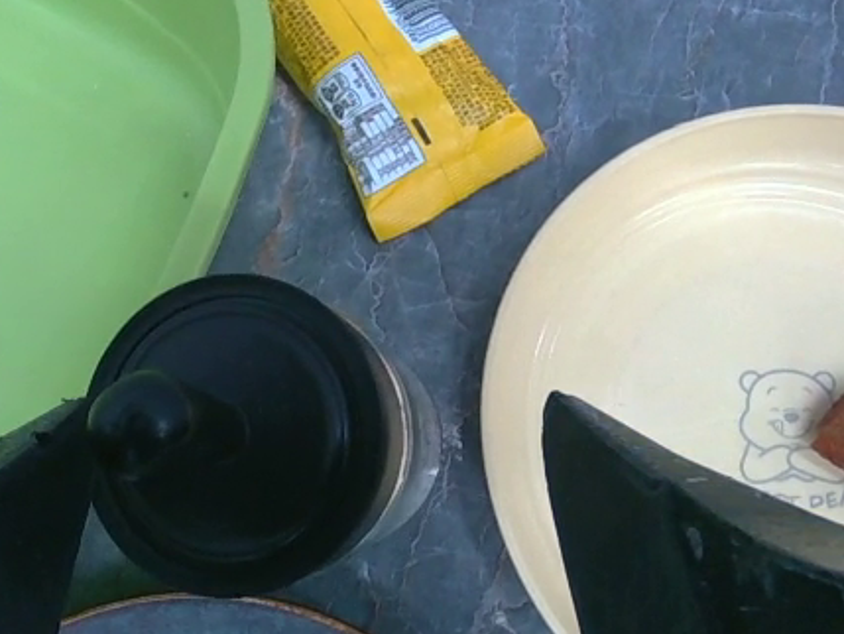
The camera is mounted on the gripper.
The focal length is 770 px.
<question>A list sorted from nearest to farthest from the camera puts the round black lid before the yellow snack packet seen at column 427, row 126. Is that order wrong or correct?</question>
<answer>correct</answer>
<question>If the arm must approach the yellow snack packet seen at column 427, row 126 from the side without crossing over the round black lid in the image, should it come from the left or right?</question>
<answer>right</answer>
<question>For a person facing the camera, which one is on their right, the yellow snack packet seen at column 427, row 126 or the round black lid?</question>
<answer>the round black lid</answer>
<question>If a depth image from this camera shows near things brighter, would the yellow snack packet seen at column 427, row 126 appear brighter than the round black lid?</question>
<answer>no</answer>
